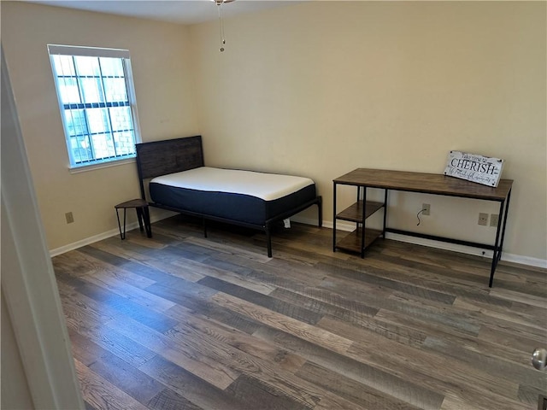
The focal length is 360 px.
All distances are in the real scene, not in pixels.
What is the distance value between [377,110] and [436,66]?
624 mm

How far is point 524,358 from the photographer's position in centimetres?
205

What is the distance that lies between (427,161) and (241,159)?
2.27 m

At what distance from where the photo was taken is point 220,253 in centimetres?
361

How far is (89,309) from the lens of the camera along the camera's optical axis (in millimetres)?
2723

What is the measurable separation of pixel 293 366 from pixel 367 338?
52 centimetres

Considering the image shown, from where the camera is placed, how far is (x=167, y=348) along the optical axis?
2.26 m

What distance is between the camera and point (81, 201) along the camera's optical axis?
388 cm

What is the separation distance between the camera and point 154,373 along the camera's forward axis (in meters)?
2.05

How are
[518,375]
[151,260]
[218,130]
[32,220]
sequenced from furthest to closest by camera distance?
[218,130] > [151,260] > [518,375] > [32,220]

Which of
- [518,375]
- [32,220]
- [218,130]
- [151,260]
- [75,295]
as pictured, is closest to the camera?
[32,220]

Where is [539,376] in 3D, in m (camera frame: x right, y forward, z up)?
(1.40, 1.91, -0.90)

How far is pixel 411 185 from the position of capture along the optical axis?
3.00m

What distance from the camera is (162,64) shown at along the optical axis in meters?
4.41

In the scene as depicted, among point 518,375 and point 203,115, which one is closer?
point 518,375

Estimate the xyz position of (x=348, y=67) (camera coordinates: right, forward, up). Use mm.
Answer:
(737, 3580, 1360)

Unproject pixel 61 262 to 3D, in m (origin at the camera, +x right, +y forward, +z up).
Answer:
(-2.06, 3.52, -0.56)

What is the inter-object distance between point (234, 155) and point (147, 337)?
2829 millimetres

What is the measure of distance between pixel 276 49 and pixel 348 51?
2.80 feet

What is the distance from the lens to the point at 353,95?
3617 mm

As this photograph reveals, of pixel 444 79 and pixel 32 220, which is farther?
pixel 444 79

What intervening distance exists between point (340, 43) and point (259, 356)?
295cm
